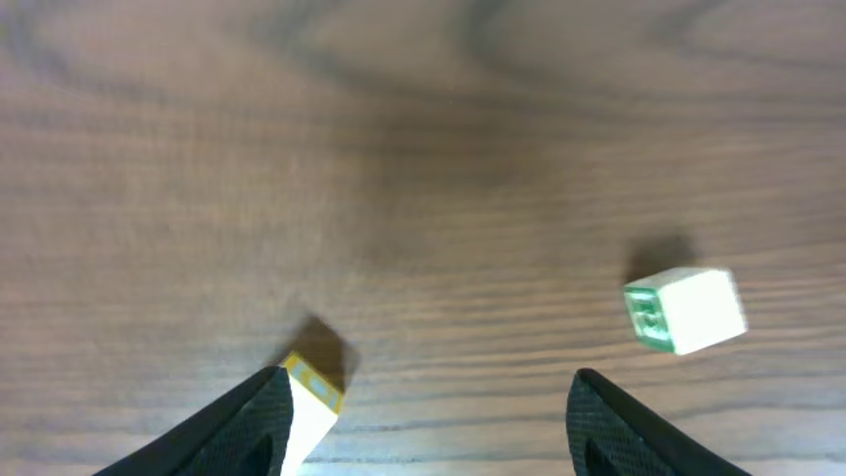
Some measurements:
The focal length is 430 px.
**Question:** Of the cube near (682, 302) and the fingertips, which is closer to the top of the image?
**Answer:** the cube near (682, 302)

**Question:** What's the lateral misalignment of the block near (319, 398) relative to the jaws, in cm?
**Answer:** 4.1 cm left

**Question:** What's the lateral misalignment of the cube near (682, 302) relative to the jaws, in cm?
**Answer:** 11.0 cm right

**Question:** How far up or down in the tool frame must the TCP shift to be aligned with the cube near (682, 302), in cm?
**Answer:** 3.2 cm down

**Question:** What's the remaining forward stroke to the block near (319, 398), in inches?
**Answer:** 2.0 in

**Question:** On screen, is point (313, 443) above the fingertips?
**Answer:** no

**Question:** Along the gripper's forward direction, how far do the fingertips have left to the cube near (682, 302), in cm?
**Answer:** 8.1 cm

